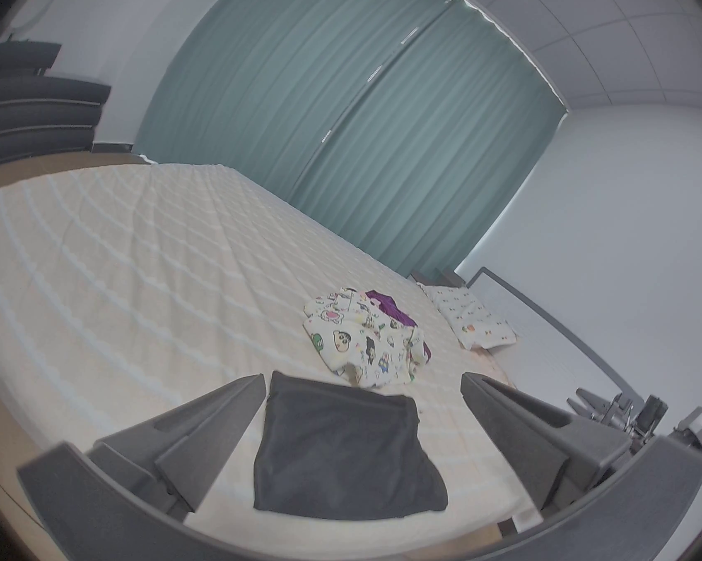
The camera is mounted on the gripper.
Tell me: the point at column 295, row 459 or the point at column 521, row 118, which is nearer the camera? the point at column 295, row 459
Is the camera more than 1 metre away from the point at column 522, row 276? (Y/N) Y
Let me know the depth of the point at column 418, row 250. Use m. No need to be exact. around 1.9 metres
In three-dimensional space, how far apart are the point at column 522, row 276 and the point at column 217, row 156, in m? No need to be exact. around 2.5 metres
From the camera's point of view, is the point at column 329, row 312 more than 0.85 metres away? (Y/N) N
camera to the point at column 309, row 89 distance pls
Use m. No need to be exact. around 1.2 metres
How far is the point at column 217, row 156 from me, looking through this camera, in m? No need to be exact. around 1.4 metres
